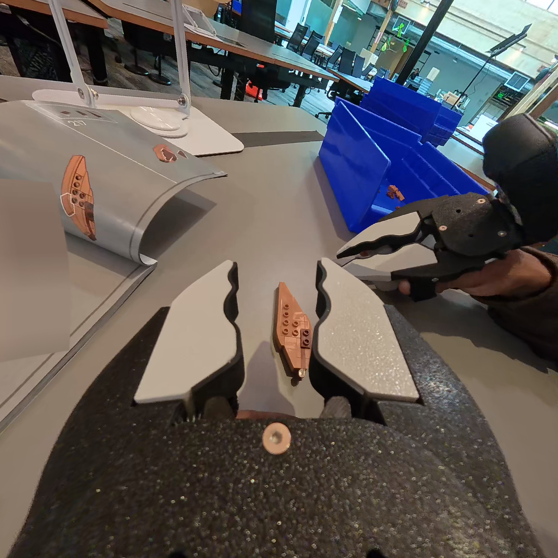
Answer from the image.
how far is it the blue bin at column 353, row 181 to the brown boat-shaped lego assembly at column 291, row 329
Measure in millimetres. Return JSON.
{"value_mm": 259}
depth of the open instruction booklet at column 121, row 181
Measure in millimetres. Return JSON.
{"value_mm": 156}
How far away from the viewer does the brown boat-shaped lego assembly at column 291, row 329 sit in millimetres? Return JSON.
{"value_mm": 188}
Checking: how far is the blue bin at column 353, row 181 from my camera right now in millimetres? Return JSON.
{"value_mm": 342}
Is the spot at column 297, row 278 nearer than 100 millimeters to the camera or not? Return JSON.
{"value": false}
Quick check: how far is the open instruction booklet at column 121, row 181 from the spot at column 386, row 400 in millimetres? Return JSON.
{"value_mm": 191}
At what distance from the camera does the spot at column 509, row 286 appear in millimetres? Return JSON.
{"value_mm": 229}
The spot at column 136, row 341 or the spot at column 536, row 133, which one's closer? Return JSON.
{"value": "spot at column 136, row 341"}
